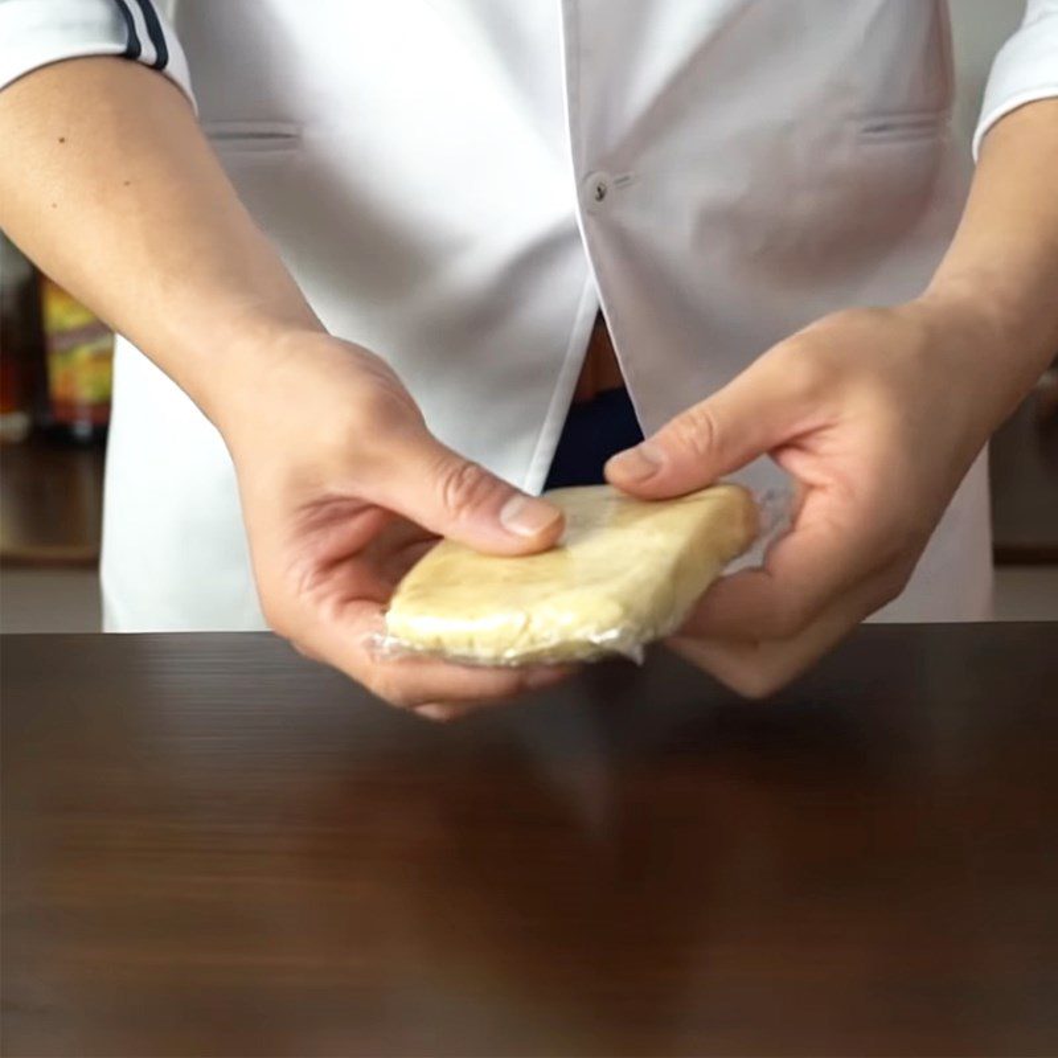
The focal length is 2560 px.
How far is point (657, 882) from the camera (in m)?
0.695
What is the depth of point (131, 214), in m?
0.873
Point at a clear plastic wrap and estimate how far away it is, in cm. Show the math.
Pixel: (579, 579)
Opposite edges: (377, 647), (786, 516)
Size in the image = √((786 − 377)² + (647 − 516)²) = 429 px
Physical size ≈ 12.5 cm
Depth = focal length × physical size / size in the image = 2560 × 12.5 / 429 = 74.6 cm
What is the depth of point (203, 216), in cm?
87.1
